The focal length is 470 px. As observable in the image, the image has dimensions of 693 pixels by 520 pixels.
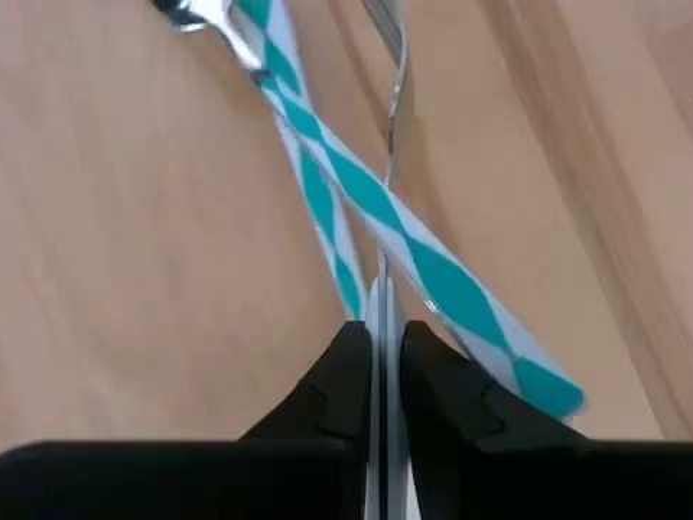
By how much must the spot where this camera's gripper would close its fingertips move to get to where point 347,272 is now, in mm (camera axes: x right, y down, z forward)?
(-10, -16, 37)

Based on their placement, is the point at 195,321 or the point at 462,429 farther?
the point at 195,321

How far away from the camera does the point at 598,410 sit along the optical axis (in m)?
0.146

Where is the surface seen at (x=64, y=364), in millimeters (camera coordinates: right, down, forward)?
(-90, 33, 147)

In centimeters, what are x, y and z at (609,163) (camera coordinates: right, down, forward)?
(8.6, -3.1, 15.2)

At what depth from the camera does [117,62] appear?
156mm

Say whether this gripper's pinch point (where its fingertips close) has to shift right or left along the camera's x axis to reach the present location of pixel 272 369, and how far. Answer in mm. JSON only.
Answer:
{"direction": "left", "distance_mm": 33}

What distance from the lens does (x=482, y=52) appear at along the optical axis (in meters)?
0.156

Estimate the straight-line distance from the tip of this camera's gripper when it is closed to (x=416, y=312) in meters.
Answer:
0.033

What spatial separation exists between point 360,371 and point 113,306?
0.343ft

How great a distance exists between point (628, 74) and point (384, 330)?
5.04 inches

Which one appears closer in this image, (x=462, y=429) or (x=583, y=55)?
(x=462, y=429)

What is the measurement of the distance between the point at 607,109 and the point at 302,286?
11.6 centimetres

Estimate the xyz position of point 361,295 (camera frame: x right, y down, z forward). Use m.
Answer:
(0.005, 0.011, 0.145)

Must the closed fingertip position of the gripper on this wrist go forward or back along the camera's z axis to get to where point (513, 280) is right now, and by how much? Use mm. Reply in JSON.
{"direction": "forward", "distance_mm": 40}

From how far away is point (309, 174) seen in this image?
0.490ft

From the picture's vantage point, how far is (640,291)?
5.86 inches

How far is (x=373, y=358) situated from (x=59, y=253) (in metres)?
0.116

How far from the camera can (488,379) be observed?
3.00 inches

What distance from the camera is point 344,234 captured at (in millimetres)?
147

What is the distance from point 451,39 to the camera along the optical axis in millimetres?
156

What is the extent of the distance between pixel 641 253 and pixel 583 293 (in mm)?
23

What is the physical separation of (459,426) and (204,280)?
0.107 m

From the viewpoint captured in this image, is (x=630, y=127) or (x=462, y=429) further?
(x=630, y=127)

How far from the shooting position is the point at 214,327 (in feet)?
0.487
